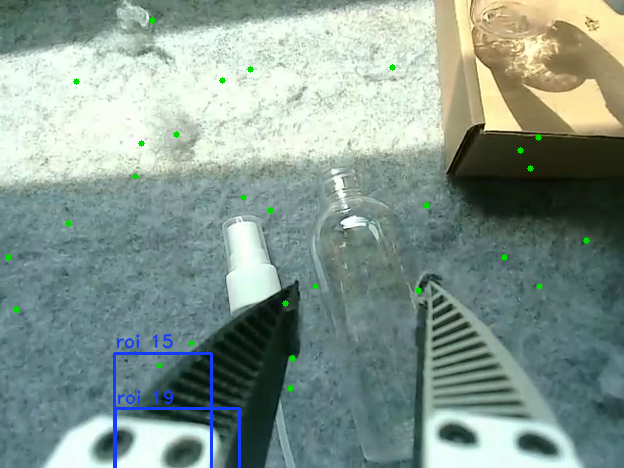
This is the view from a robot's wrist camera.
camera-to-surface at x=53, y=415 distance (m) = 0.185
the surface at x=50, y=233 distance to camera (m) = 0.214
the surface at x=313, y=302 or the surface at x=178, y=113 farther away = surface at x=178, y=113
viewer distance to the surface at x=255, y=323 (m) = 0.115
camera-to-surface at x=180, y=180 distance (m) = 0.220
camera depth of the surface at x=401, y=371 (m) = 0.176
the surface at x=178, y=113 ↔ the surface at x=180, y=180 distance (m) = 0.040
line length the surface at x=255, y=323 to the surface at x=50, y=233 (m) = 0.152
